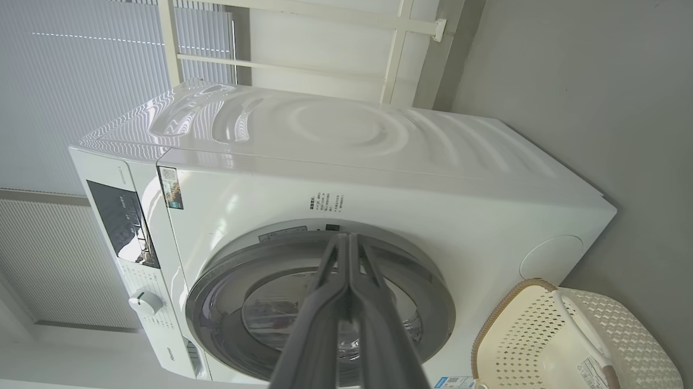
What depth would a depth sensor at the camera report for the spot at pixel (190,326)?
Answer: 49.6 centimetres.
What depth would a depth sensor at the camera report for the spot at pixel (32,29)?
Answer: 99.0 centimetres.
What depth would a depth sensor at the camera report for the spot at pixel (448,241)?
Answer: 47.1 centimetres.
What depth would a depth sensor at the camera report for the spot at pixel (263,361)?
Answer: 60.0 centimetres.
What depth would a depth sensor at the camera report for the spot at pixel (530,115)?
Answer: 70.6 centimetres.
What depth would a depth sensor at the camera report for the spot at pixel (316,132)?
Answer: 53.3 centimetres.
